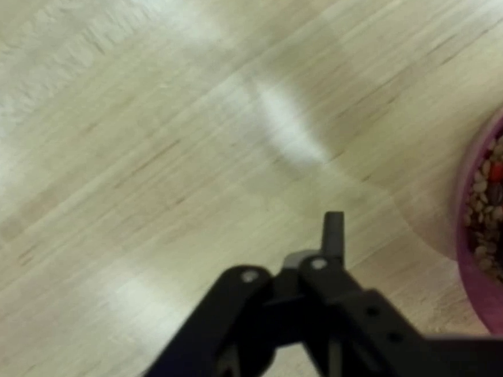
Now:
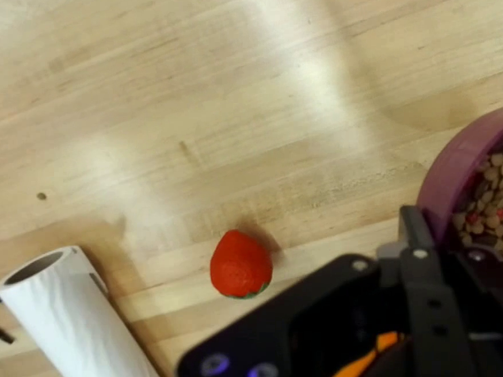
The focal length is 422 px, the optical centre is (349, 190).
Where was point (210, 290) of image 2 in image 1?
out of view
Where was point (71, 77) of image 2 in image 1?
[36, 239]
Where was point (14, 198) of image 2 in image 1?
out of view
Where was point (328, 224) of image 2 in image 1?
hidden
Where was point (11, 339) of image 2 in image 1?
out of view
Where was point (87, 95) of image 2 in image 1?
[64, 258]
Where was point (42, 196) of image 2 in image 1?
out of view
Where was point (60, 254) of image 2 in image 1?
out of view
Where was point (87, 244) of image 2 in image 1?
out of view
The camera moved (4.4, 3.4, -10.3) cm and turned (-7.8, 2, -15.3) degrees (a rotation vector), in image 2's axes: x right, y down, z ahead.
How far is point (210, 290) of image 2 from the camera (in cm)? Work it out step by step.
In image 1: out of view, so can't triangulate
Depth by eye: about 34.7 cm
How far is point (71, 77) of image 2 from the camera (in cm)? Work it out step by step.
In image 1: (36, 239)
Lens distortion: small
With the camera's turn undone = (36, 239) rotated by (7.8, -2, 15.3) degrees = (16, 93)
Parallax in x = 16 - 71 = -55 px
Pixels from centre = 16 - 349 = -333 px
Depth = (focal length * move right - pixels from centre * move ahead) / parallax = (422 * 4.4 - (-333) * (-10.3)) / (-55) = (1856.8 - 3429.9) / (-55) = -1573.1 / (-55) = 28.6 cm
